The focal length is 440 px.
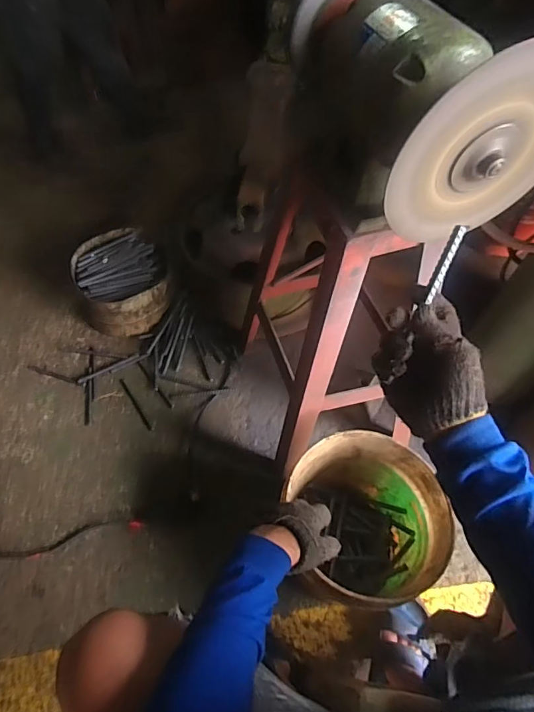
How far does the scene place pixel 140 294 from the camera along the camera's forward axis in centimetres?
121.8

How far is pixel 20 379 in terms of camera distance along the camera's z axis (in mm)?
1190

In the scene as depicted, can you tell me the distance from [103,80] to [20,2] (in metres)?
0.43

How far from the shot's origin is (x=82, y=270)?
4.094ft

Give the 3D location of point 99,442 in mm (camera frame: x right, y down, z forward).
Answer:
(-447, 227, 1123)

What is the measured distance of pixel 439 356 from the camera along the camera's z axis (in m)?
0.46

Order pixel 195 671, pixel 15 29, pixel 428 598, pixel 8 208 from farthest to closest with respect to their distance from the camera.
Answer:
pixel 8 208, pixel 15 29, pixel 428 598, pixel 195 671

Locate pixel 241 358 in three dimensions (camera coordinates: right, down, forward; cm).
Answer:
(-8.0, 0.6, 127.2)

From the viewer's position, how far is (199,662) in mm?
426

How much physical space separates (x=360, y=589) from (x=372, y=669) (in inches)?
5.51

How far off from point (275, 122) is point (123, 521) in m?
1.02

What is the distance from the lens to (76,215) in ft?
5.48

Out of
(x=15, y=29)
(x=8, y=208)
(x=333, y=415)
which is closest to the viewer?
(x=333, y=415)

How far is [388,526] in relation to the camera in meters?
1.02

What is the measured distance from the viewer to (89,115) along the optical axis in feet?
5.64

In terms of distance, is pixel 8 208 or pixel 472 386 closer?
pixel 472 386

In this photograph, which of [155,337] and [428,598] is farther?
[155,337]

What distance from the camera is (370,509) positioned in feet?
3.40

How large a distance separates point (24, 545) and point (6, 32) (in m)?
1.62

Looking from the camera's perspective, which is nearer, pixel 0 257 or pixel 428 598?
pixel 428 598

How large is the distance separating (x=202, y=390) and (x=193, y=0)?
1.89 metres

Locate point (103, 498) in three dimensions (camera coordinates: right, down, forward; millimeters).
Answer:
(-404, 350, 1047)

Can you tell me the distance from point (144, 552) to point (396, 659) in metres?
0.56
